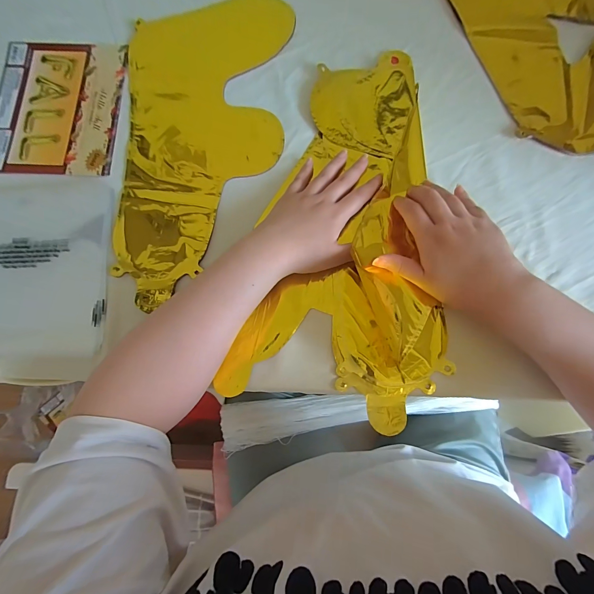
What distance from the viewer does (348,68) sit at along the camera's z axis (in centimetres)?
41.5

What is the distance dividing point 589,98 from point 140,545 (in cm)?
65.6

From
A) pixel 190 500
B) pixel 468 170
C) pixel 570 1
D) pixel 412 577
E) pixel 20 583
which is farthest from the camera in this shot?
pixel 190 500

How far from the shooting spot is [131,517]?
0.749 ft

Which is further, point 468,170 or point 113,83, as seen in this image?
point 113,83

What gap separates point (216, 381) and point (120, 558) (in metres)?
0.156

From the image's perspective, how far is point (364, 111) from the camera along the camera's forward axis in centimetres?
40.1

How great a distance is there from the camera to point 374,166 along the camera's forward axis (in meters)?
0.386

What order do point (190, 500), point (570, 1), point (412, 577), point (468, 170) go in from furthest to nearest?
point (190, 500)
point (570, 1)
point (468, 170)
point (412, 577)

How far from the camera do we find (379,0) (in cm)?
43.6

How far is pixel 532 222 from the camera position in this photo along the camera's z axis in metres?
0.354

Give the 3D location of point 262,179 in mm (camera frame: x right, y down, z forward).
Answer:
(-39, -137, 385)

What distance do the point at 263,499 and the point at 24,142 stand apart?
0.529 meters

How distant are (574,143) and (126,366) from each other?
21.43 inches

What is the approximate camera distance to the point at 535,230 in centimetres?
35.1

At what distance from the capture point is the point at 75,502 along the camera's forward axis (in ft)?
0.735

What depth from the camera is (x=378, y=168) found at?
0.385m

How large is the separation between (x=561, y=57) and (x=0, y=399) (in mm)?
1963

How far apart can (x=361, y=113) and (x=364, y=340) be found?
0.279m

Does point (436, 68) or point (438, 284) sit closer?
point (438, 284)

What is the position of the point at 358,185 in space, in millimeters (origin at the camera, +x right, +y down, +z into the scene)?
(72, -126, 368)

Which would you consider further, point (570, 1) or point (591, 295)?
point (570, 1)

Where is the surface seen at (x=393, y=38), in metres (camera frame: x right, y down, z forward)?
(0.125, -0.325, 0.423)
